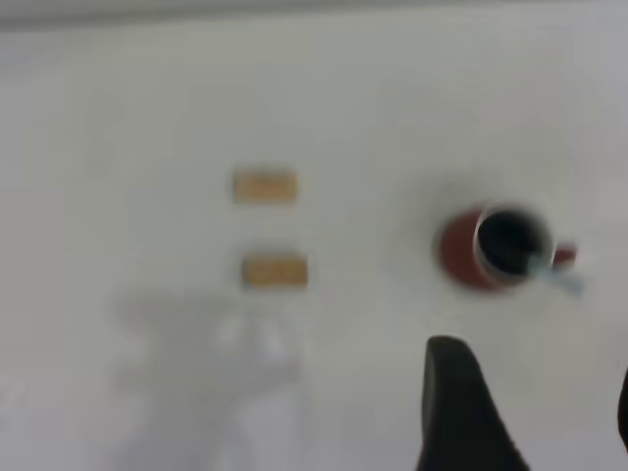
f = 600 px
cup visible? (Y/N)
Y.
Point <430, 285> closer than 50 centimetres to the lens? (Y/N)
N.
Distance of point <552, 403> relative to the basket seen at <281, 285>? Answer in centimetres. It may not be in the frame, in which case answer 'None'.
None
